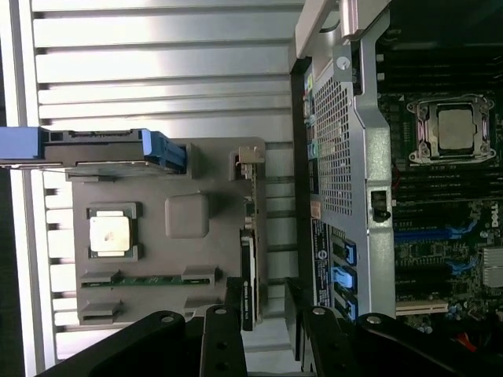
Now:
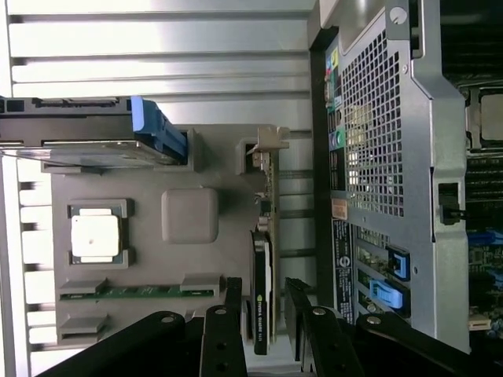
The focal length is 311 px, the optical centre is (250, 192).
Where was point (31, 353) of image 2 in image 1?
[56, 334]
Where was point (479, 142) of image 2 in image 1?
[437, 151]
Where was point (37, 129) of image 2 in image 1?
[72, 153]
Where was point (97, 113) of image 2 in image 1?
[116, 141]
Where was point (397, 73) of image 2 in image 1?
[346, 104]
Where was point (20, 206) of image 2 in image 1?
[46, 209]
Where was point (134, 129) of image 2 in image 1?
[144, 153]
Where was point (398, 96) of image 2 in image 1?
[347, 122]
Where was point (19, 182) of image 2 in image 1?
[44, 189]
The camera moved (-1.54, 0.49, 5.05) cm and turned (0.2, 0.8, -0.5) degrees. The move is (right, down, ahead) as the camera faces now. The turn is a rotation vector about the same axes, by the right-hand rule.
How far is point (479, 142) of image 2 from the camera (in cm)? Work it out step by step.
Match in image 1: (437, 151)
Lens distortion: small
Without the rotation = (437, 151) rotated by (-0.2, -0.8, 0.5) degrees = (431, 154)
Shift in x = 431 - 479 = -48 px
Pixels from centre = 431 - 250 = 181 px
Depth = (focal length · move right - pixels from centre · move ahead) / shift = (311 · (-1.54) - 181 · 5.05) / (-48) = (-478.94 - 914.05) / (-48) = -1392.99 / (-48) = 29.0 cm
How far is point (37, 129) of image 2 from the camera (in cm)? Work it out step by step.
Match in image 1: (72, 153)
Lens distortion: small
Without the rotation = (72, 153) rotated by (-0.2, -0.8, 0.5) degrees = (67, 152)
Shift in x = 67 - 37 = 30 px
Pixels from centre = 67 - 250 = -183 px
Depth = (focal length · move right - pixels from centre · move ahead) / shift = (311 · (-1.54) - (-183) · 5.05) / 30 = (-478.94 - (-924.15)) / 30 = 445.21 / 30 = 14.8 cm
